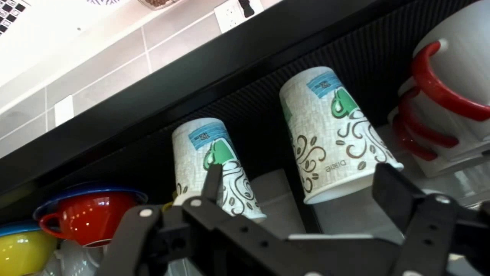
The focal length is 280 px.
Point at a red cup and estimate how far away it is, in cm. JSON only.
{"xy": [89, 215], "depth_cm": 34.7}
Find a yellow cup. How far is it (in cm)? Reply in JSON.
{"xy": [28, 247], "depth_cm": 40.5}
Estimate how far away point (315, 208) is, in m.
0.511
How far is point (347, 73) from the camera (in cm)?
29.0
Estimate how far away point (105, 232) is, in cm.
35.3
